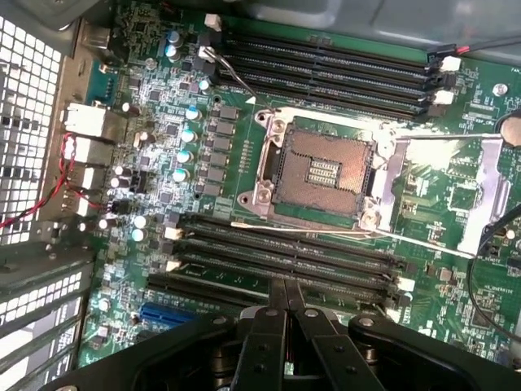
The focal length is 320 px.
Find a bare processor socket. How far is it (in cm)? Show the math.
Position in the image: (322, 171)
Edge pixels: (280, 164), (367, 180)
Apparent size = √((367 - 280)² + (180 - 164)²) = 88 px
Actual size ≈ 5.8 cm
Depth = focal length · actual size / apparent size = 320 · 5.8 / 88 = 21.1 cm
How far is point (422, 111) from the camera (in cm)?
19.7
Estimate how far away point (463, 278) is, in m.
0.206
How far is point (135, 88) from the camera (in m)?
0.221
